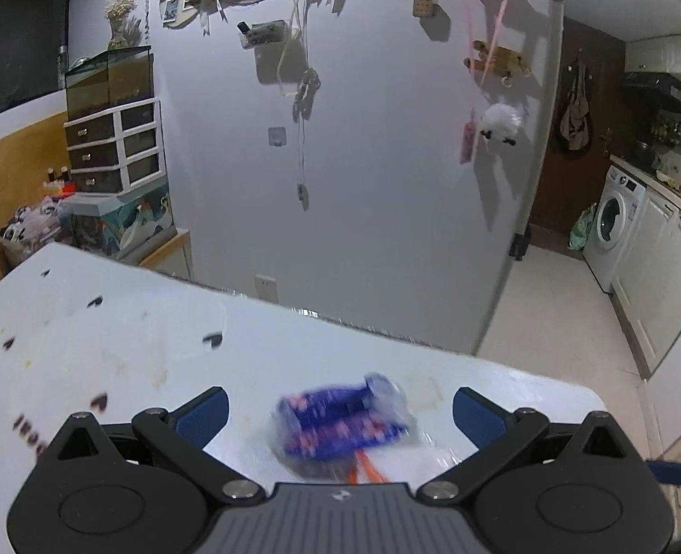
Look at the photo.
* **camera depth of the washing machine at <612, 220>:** 71 in
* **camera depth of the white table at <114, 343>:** 13 in
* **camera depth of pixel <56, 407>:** 10 in
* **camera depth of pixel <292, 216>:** 40 in
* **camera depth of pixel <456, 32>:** 23 in
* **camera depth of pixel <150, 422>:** 3 in
